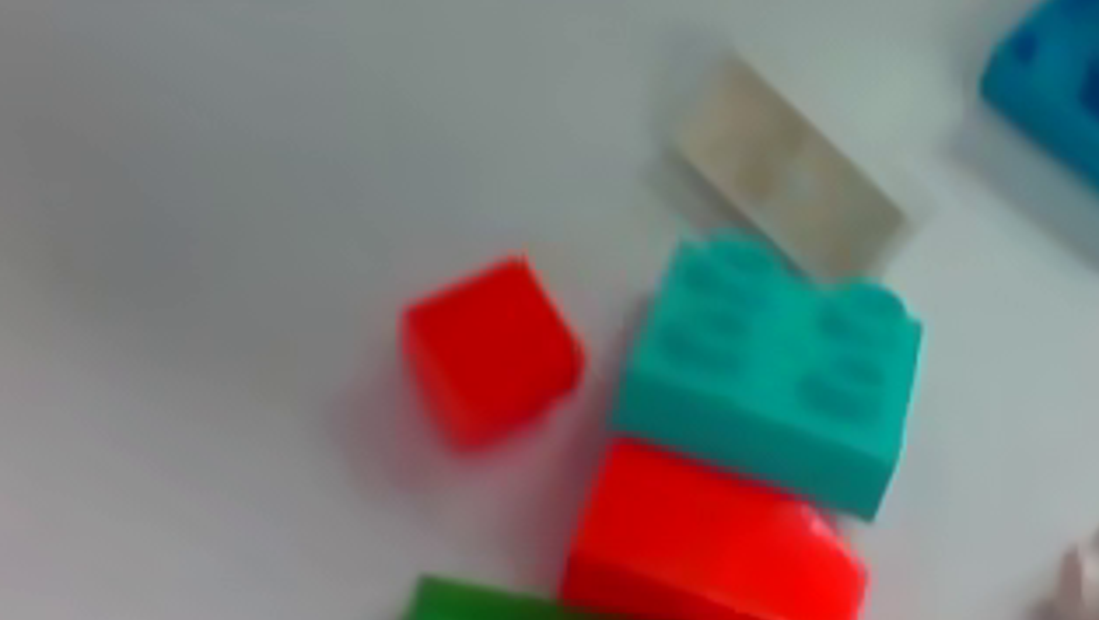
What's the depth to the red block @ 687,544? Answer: Approx. 8.9 inches
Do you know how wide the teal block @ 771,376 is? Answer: Approx. 1.2 inches
